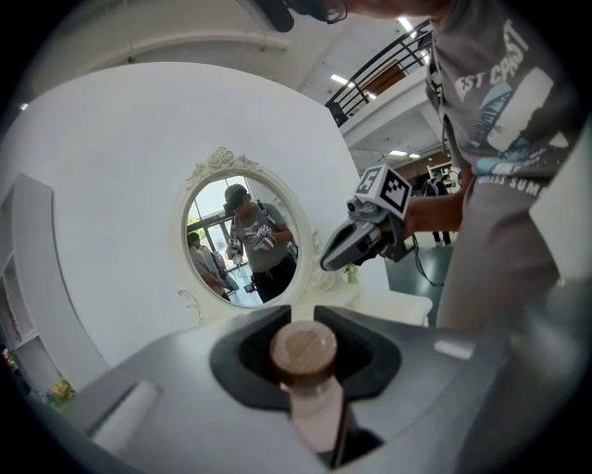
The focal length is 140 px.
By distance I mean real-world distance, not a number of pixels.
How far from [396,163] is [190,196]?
6424 mm

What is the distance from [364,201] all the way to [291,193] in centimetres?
45.1

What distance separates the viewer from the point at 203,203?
1.590 ft

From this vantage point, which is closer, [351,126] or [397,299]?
[397,299]

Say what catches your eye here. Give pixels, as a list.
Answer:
- white vanity mirror (240, 235)

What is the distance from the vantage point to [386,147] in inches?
141.59

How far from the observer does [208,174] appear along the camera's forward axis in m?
0.46

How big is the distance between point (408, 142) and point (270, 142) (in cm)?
533.9

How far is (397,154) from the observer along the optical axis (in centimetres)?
386.4

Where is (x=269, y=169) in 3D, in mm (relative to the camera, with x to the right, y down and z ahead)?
(-128, -300, 590)

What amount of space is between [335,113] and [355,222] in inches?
161.58

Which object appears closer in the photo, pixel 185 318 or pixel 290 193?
pixel 185 318

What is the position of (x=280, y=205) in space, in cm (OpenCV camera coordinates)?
(-8.1, -14.6, 64.6)

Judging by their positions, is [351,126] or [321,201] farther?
[351,126]

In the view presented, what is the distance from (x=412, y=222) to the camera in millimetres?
209

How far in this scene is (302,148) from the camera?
28.15 inches

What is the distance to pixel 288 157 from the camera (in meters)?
0.66

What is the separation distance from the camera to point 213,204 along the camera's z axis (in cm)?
51.0
